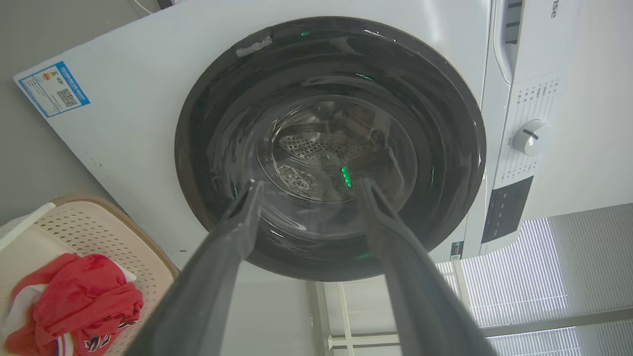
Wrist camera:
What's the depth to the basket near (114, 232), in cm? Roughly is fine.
About 41 cm from the camera.
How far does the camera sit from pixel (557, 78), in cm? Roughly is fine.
Approximately 35 cm.
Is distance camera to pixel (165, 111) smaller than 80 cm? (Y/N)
Y
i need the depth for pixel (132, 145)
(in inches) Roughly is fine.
I'd estimate 17 in.
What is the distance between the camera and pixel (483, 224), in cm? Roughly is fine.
The depth is 53 cm.
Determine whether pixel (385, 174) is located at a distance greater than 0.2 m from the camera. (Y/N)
Y
